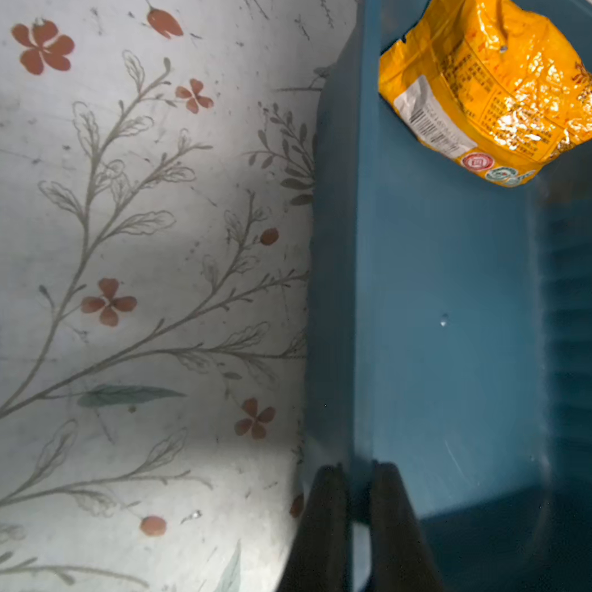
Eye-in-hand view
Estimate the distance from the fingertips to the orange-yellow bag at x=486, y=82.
approximately 143 millimetres
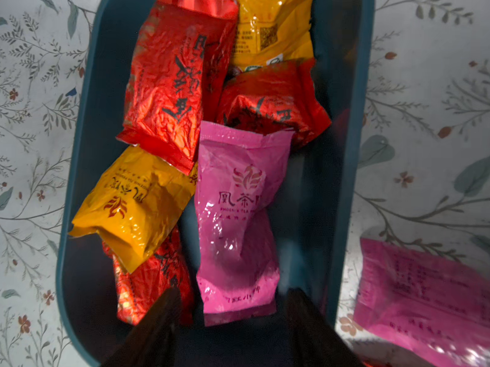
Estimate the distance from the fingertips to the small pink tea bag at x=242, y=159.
approximately 65 millimetres
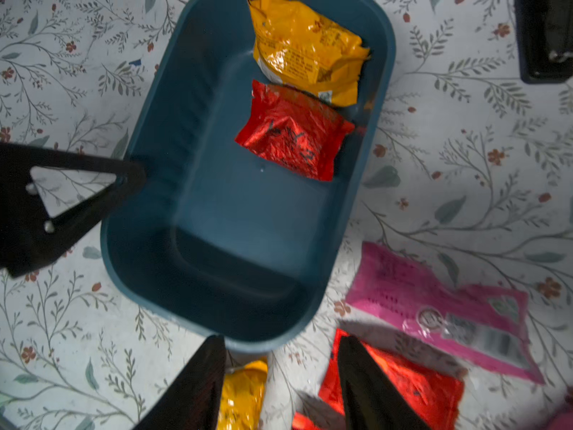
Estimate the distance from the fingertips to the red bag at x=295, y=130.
approximately 142 millimetres
